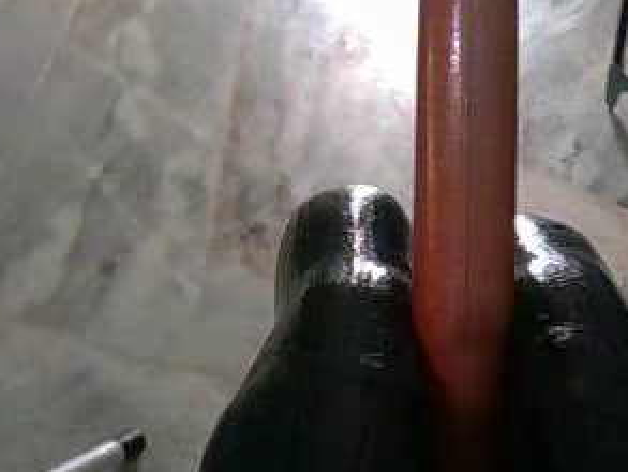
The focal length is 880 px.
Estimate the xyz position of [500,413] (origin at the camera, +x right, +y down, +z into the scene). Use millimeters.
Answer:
(15, 14, 69)

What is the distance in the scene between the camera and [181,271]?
1.082 meters

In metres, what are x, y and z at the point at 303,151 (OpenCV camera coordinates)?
(-0.014, -0.120, 1.235)

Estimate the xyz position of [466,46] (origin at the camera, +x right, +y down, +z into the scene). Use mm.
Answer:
(12, -15, 70)

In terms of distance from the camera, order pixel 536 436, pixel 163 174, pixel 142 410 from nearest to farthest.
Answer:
pixel 536 436 < pixel 142 410 < pixel 163 174

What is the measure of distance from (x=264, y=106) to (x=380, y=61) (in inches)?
8.55

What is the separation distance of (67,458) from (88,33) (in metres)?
0.803

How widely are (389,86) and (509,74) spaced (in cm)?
129.2

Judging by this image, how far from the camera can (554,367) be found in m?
0.064

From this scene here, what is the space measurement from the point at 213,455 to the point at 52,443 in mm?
919

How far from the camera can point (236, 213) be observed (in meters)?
1.150

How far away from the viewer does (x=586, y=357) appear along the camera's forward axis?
64 mm

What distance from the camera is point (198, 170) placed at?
1.211m

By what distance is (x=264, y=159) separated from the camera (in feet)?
4.023

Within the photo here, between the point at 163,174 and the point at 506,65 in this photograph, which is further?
the point at 163,174

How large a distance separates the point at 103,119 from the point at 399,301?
1279 millimetres

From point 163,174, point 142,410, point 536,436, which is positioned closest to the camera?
point 536,436

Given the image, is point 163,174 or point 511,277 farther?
point 163,174

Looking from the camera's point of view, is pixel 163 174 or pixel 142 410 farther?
pixel 163 174

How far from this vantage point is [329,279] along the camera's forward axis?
2.90 inches

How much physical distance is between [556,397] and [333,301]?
0.019 metres

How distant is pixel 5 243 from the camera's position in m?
1.123

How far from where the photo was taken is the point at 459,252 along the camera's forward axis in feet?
0.226
